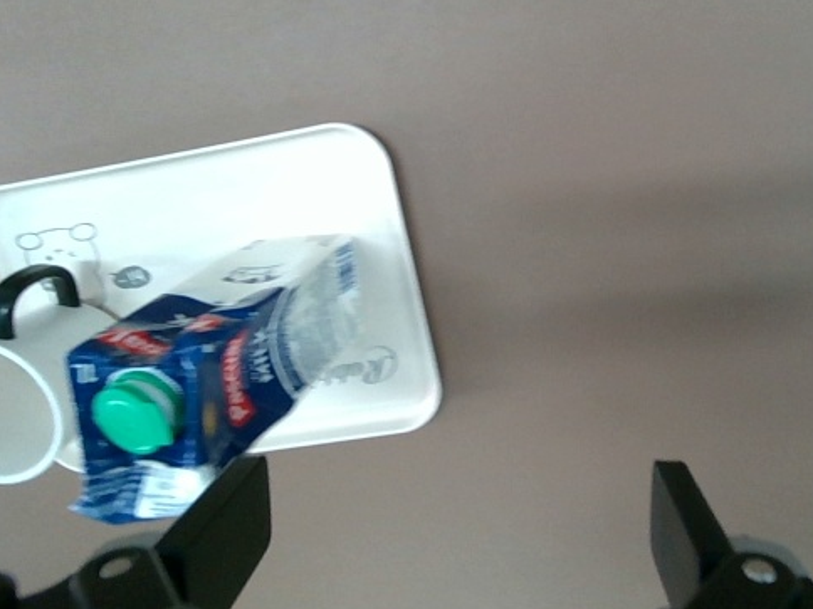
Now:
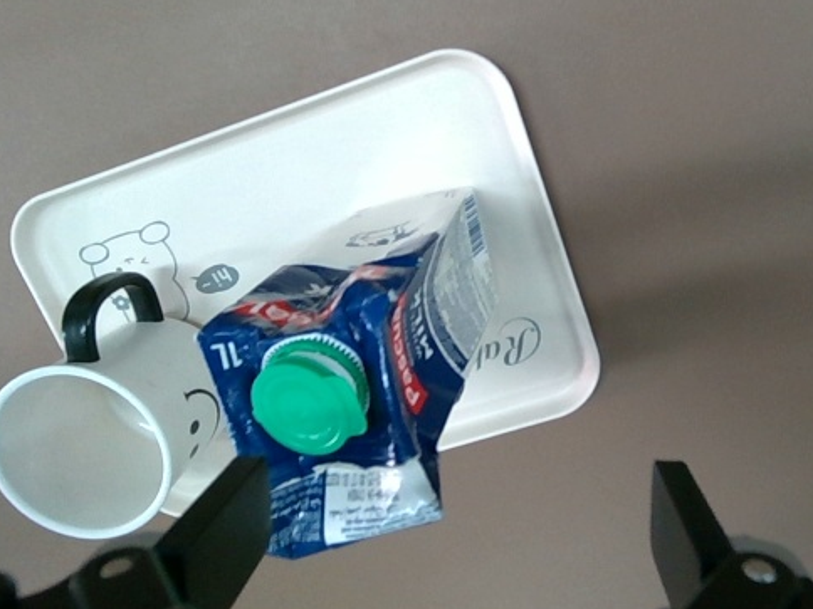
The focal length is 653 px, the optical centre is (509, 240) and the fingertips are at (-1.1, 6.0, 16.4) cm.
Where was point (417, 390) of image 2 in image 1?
[246, 408]
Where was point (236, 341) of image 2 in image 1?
[94, 363]
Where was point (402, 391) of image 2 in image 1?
[221, 411]
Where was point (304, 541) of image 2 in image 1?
[124, 513]
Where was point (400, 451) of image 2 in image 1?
[197, 459]
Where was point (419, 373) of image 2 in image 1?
[252, 394]
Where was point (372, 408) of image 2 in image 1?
[184, 425]
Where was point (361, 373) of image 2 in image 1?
[180, 400]
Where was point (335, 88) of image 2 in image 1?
[240, 140]
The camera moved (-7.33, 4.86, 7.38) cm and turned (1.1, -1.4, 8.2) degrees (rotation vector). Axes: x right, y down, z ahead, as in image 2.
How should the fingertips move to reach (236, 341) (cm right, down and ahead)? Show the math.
Match in image 1: (94, 363)
Lens distortion: small
Corrected for the turn = (94, 363) rotated by (-1.1, 1.4, -8.2) degrees = (136, 430)
Shift in x = 136 − 236 = -100 px
Pixels from centre = 136 − 509 = -373 px
Depth = (focal length × move right − pixels from centre × move ahead) / shift = (653 × (-7.33) − (-373) × 7.38) / (-100) = (-4786.49 − (-2752.74)) / (-100) = -2033.75 / (-100) = 20.3 cm
Right of the camera = (x − centre x) × depth / focal length = (236 − 509) × 20.3 / 653 = -8.5 cm
Down from the camera = (y − centre y) × depth / focal length = (341 − 240) × 20.3 / 653 = 3.1 cm
From the fingertips = (right, down, depth) − fingertips = (-8.5, 3.1, 20.3) − (-1.1, 6.0, 16.4) = (-7.4, -2.9, 3.9) cm
Between the fingers? no
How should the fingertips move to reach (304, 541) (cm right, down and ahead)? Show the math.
Match in image 1: (124, 513)
Lens distortion: small
Corrected for the turn = (124, 513) rotated by (-1.1, 1.4, -8.2) degrees = (185, 575)
Shift in x = 185 − 304 = -119 px
Pixels from centre = 185 − 509 = -324 px
Depth = (focal length × move right − pixels from centre × move ahead) / shift = (653 × (-7.33) − (-324) × 7.38) / (-119) = (-4786.49 − (-2391.12)) / (-119) = -2395.37 / (-119) = 20.1 cm
Right of the camera = (x − centre x) × depth / focal length = (304 − 509) × 20.1 / 653 = -6.3 cm
Down from the camera = (y − centre y) × depth / focal length = (541 − 240) × 20.1 / 653 = 9.3 cm
From the fingertips = (right, down, depth) − fingertips = (-6.3, 9.3, 20.1) − (-1.1, 6.0, 16.4) = (-5.2, 3.3, 3.7) cm
Between the fingers? no
